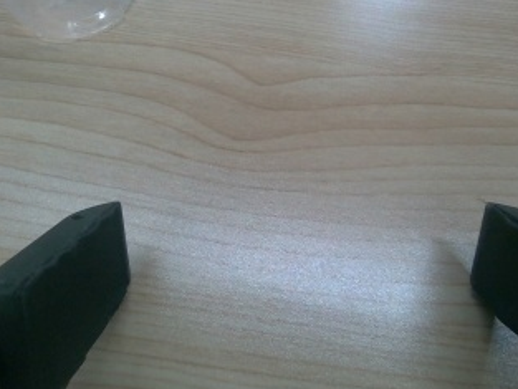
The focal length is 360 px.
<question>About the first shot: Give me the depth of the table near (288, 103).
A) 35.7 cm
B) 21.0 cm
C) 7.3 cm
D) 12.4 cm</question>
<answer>D</answer>
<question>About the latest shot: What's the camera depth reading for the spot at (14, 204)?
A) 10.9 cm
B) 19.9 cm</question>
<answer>A</answer>
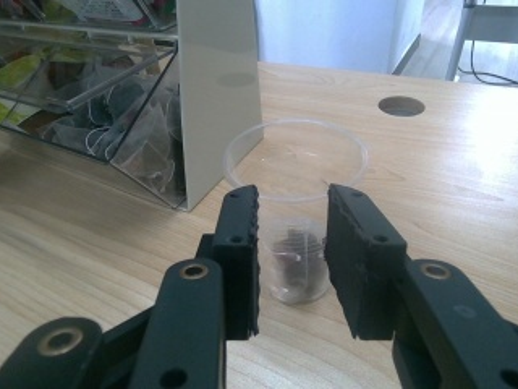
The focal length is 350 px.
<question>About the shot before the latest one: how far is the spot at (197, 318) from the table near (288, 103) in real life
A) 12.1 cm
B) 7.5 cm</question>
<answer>B</answer>
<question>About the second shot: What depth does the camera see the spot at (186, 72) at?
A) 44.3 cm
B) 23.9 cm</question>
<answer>B</answer>
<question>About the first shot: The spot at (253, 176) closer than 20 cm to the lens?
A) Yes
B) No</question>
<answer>A</answer>
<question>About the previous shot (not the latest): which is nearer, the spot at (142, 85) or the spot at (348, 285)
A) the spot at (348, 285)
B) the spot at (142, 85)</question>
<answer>A</answer>
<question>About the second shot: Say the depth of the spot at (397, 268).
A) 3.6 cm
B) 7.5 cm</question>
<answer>B</answer>
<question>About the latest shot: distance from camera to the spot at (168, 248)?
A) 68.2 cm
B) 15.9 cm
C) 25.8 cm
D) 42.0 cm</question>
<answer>C</answer>
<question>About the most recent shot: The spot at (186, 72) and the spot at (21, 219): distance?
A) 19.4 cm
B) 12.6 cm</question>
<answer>A</answer>
